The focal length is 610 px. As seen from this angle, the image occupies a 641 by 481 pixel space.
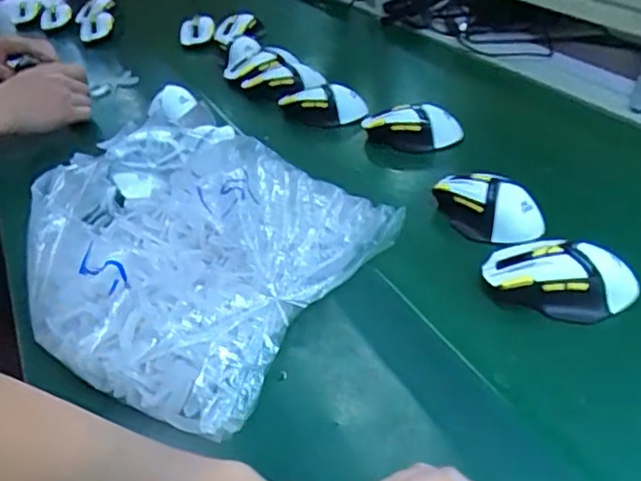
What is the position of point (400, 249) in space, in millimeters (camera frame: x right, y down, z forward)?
(79, 9, 605)

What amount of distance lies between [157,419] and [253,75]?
633 mm

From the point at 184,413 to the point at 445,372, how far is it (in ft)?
0.650

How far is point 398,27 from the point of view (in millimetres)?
1317

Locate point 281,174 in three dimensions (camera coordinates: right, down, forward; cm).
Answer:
(-4.2, -7.1, 66.5)

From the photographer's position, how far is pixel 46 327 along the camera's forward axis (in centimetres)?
51.8

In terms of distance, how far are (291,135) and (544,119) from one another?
1.320ft

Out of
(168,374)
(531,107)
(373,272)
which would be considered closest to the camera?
(168,374)

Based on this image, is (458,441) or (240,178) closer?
(458,441)

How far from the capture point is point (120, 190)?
705 millimetres

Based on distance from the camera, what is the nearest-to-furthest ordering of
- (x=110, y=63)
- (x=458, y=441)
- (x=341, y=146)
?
(x=458, y=441), (x=341, y=146), (x=110, y=63)

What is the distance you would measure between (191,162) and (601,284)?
17.93 inches

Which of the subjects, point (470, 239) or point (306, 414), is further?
point (470, 239)

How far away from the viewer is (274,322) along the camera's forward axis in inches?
19.63

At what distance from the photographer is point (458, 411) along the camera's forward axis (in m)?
0.441

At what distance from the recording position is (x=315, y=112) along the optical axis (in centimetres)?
86.1

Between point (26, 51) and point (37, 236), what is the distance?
29.01 inches

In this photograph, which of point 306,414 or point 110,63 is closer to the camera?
point 306,414

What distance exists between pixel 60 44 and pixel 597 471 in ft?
4.501

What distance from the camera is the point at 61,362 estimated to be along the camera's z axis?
507 millimetres

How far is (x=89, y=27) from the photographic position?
1316 millimetres

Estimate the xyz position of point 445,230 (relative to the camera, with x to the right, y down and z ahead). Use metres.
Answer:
(0.129, -0.010, 0.624)

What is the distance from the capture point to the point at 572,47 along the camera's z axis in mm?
985
